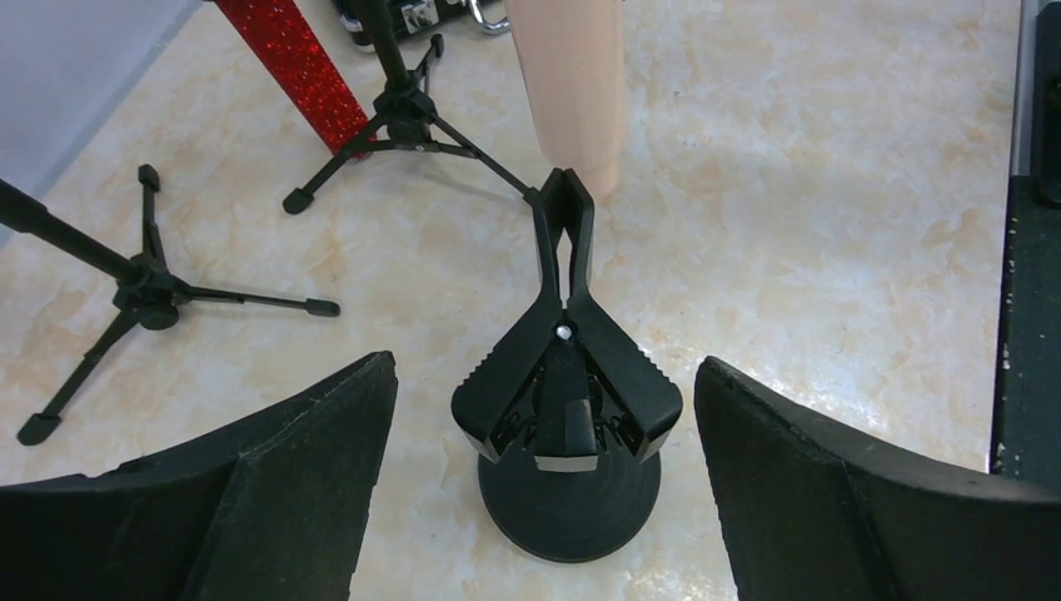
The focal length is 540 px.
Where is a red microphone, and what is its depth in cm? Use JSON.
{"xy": [290, 64], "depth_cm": 34.5}
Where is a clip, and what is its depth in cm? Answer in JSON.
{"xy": [609, 363], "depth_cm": 12.3}
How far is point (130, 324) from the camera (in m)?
0.364
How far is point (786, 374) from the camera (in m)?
0.346
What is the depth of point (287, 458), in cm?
8.9
